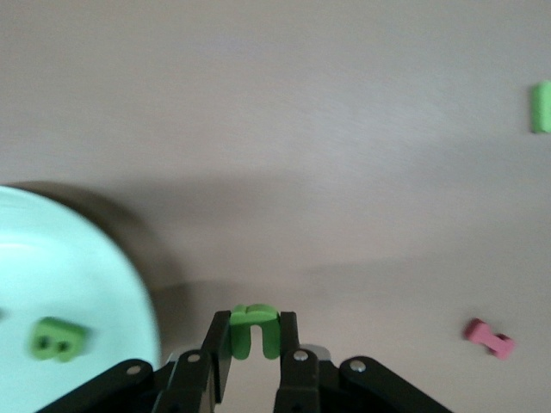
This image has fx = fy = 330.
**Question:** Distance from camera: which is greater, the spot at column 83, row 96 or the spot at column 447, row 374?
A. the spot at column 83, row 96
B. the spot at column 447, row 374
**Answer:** B

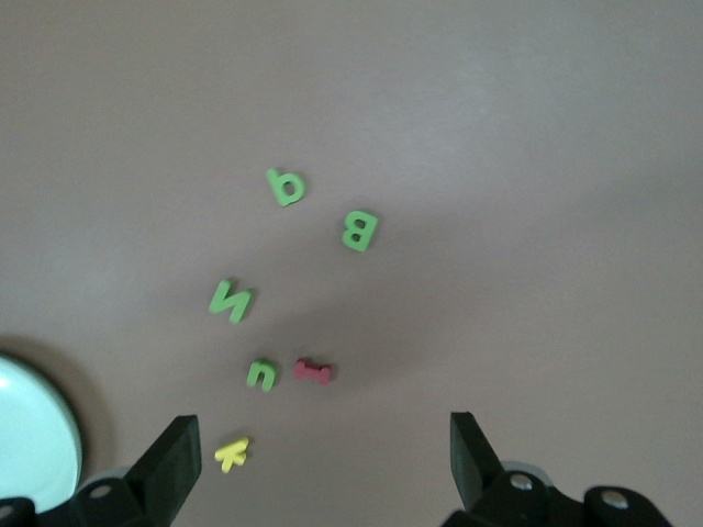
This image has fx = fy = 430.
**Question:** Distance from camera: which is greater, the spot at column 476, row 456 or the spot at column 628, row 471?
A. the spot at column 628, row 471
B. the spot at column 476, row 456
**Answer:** A

